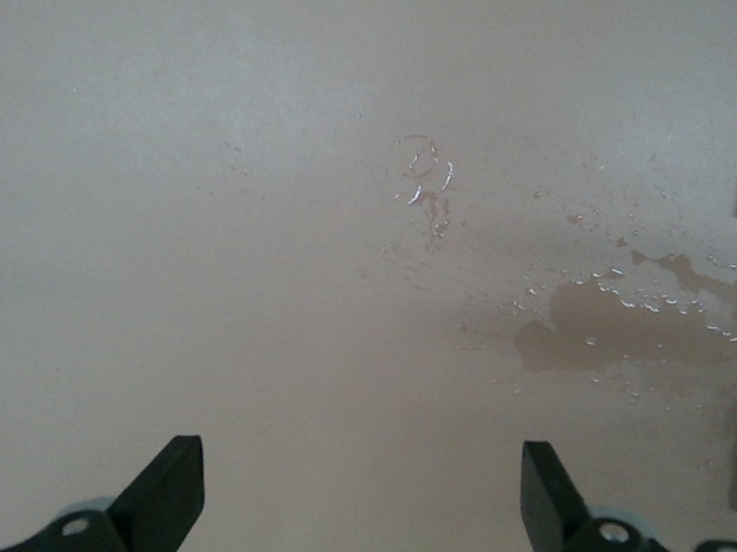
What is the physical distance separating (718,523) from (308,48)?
0.726m

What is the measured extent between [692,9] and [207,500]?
0.766 m

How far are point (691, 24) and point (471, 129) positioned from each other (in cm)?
24.5

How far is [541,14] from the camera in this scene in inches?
21.00

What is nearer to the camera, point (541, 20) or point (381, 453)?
point (541, 20)

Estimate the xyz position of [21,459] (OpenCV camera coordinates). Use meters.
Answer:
(-0.413, 0.219, 0.669)

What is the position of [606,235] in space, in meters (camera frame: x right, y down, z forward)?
(0.259, -0.044, 0.574)

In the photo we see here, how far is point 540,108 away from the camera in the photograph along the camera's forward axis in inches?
21.72

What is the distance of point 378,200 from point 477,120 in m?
0.134

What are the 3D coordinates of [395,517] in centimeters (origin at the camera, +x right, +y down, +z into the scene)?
(3.3, 29.2, 65.6)

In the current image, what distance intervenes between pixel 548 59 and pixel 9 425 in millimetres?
738

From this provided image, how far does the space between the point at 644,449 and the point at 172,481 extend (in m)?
0.632

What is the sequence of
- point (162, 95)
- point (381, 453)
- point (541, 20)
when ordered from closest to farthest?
point (541, 20) → point (162, 95) → point (381, 453)

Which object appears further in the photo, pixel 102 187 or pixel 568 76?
pixel 102 187

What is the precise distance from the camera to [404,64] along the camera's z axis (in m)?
0.552

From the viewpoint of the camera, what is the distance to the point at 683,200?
561mm

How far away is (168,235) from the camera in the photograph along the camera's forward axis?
60.4 cm

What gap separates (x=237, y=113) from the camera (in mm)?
573

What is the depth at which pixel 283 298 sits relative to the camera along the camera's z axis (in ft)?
2.004

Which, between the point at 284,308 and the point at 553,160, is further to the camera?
the point at 284,308

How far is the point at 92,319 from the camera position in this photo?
2.063ft

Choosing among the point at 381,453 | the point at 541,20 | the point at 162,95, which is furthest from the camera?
the point at 381,453

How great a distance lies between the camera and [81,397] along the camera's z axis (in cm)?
64.9
